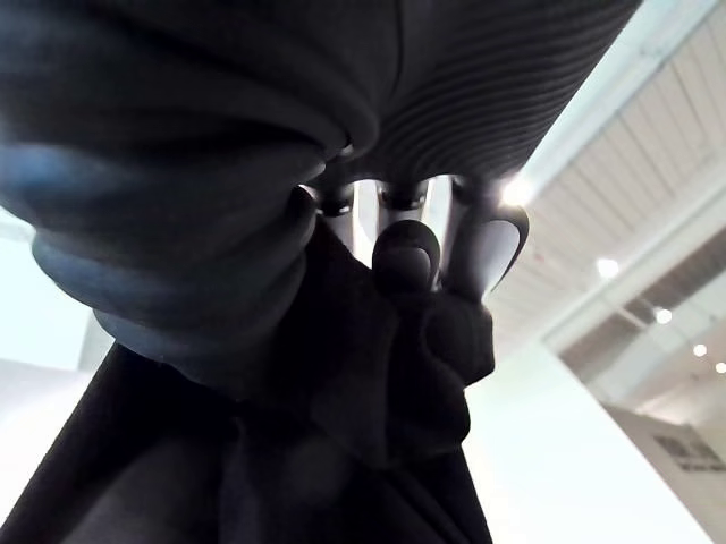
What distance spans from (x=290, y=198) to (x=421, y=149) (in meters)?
0.04

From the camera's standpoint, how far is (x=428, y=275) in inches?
4.10

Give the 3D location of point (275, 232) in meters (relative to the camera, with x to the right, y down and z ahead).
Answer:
(-0.014, -0.009, 0.060)

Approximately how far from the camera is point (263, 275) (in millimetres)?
62

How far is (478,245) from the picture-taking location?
0.341 feet

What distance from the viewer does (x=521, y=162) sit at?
0.09 m

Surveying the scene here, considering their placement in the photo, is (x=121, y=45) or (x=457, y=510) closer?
(x=121, y=45)

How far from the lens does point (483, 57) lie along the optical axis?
0.203ft

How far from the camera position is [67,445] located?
0.06 meters

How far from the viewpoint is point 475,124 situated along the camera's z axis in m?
0.08

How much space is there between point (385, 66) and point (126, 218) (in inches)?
1.80

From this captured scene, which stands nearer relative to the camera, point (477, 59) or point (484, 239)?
point (477, 59)

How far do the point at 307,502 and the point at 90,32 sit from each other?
0.08 meters

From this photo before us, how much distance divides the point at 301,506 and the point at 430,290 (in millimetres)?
63

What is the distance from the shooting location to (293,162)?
0.05 m

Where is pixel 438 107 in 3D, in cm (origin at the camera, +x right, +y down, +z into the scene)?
(1.7, -3.7, 7.1)

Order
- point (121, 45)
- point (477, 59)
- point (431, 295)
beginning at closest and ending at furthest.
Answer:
point (121, 45) < point (477, 59) < point (431, 295)

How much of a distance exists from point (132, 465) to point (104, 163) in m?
0.06

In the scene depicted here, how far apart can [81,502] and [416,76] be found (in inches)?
3.95

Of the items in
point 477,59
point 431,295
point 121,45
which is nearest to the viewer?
point 121,45

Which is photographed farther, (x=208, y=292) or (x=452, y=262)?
(x=452, y=262)

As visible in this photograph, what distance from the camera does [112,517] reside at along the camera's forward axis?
62 mm

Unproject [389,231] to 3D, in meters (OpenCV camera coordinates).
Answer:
(0.011, -0.017, 0.109)
